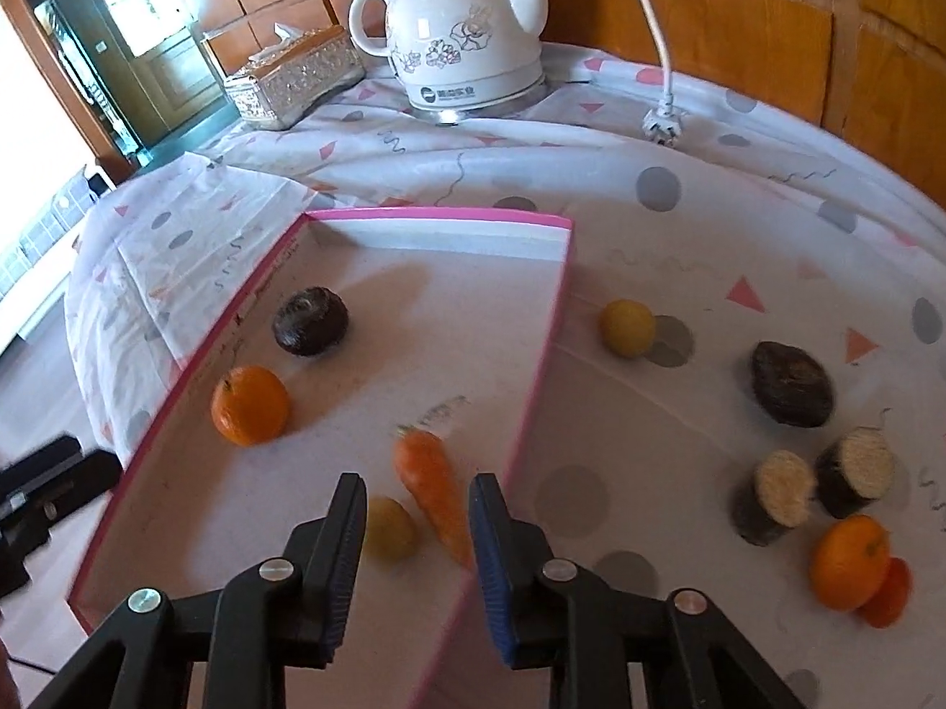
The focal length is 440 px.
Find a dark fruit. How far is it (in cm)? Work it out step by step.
Pixel: (312, 322)
Opposite edges: (275, 341), (343, 303)
Span in the image = √((343 - 275)² + (341 - 303)²) = 78 px
True span ≈ 4.3 cm
Depth = focal length × true span / span in the image = 440 × 4.3 / 78 = 24.3 cm
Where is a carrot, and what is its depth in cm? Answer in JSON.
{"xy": [424, 468], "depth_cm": 17.0}
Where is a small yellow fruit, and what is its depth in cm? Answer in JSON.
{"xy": [628, 324], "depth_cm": 18.2}
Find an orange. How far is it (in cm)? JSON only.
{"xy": [252, 403], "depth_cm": 20.1}
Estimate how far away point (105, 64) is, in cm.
251.0
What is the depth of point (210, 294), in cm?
32.6
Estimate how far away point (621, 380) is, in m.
0.189
